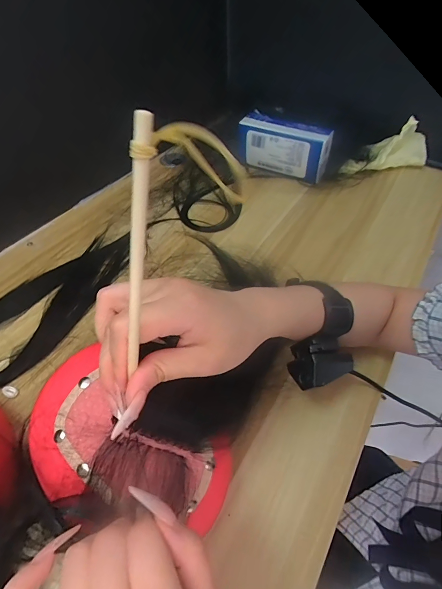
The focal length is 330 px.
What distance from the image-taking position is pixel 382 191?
2.043 ft

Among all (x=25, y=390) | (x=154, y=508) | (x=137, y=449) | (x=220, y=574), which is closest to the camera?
(x=154, y=508)

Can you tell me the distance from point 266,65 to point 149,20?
8.18 inches

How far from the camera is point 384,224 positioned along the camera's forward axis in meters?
0.59

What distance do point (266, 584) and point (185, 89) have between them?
0.82m

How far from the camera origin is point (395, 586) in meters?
0.27

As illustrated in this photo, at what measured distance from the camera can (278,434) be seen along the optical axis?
0.35m

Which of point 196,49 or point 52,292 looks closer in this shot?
point 52,292

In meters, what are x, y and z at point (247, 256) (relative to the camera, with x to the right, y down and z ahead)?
(0.042, -0.060, 0.511)

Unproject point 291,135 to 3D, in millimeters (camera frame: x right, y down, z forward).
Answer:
(131, -296, 608)

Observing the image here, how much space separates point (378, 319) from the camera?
348 mm

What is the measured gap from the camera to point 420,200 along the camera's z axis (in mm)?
612

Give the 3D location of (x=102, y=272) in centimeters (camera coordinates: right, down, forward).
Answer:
(-18.4, -3.4, 50.5)

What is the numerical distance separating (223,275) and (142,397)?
326 mm

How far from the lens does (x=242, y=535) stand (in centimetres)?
30.1

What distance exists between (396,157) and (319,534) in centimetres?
67.4

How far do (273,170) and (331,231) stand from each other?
0.20 m

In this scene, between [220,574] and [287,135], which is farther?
[287,135]

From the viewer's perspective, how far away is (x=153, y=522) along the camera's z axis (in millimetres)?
168

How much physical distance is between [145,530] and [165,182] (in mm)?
617

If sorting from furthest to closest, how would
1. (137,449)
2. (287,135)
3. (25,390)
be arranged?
(287,135) → (25,390) → (137,449)

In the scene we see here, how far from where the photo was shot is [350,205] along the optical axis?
0.60 meters

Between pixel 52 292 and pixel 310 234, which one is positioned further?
pixel 310 234
